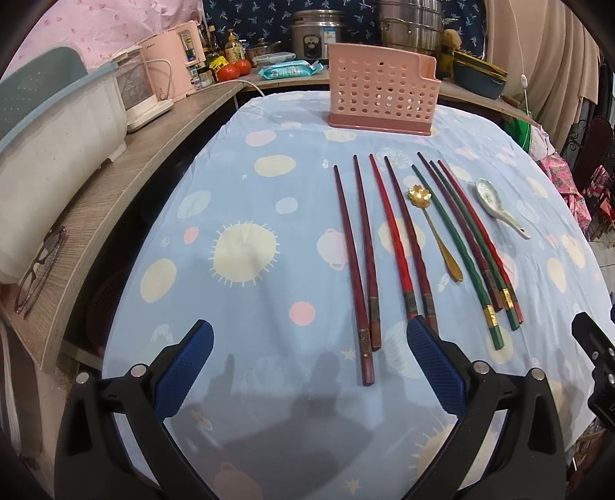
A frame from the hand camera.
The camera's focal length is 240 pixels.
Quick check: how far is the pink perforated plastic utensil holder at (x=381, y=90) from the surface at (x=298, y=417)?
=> The pink perforated plastic utensil holder at (x=381, y=90) and the surface at (x=298, y=417) sit about 406mm from each other.
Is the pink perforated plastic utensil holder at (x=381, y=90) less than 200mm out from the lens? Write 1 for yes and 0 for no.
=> 0
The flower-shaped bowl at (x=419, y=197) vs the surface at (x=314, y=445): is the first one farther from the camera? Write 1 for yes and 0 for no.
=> 1
